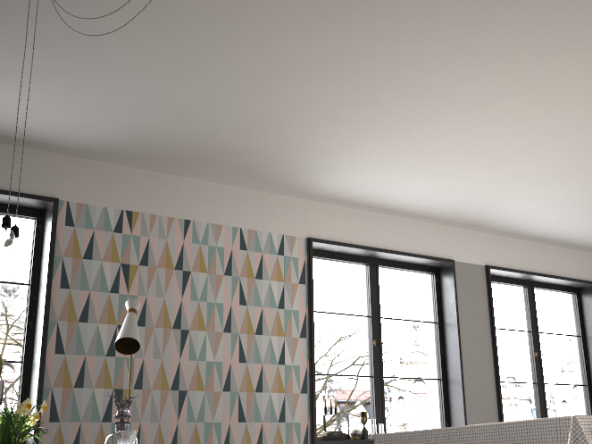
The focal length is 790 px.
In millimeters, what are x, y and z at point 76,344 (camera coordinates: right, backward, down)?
(-1637, -6080, 916)

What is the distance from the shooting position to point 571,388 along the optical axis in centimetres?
5361

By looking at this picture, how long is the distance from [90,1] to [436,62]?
2.11 m

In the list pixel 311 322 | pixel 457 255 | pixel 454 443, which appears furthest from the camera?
pixel 457 255

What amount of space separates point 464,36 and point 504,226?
13.6ft

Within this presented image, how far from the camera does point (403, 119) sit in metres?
5.81

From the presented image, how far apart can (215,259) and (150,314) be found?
765 millimetres

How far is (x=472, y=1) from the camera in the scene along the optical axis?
14.2ft

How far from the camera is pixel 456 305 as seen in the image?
8143mm

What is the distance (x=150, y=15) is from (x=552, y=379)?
53080 mm

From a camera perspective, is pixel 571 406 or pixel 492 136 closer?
pixel 492 136

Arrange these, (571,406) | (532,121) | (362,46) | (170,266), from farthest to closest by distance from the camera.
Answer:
(571,406), (170,266), (532,121), (362,46)

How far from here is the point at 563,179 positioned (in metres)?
7.06

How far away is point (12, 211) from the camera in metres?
6.30

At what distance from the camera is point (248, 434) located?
21.7 feet

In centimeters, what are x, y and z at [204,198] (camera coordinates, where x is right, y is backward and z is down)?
(-79, -698, -20)

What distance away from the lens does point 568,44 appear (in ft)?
15.6

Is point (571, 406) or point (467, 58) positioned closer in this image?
point (467, 58)

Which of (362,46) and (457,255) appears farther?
(457,255)

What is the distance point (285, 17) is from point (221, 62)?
0.66 m

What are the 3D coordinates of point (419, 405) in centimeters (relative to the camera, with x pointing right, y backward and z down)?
(729, -4642, 1083)

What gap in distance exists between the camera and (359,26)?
15.0 ft

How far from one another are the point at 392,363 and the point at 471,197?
3980 cm
